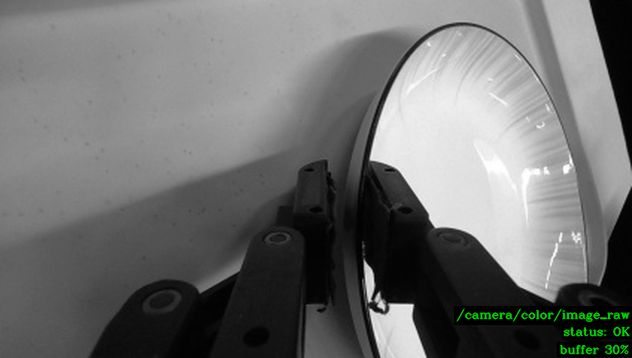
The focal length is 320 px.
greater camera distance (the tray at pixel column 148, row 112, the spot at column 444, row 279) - The tray at pixel column 148, row 112.
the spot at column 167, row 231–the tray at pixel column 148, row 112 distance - 3.4cm.
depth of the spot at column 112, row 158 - 8.3cm.
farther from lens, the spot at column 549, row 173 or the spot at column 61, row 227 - The spot at column 549, row 173.
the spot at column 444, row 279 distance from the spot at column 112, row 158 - 8.4cm.
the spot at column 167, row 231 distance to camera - 9.0cm.
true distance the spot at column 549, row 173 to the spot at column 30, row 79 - 23.5cm.
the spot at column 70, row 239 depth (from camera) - 7.7cm.
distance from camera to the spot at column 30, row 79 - 7.5cm.
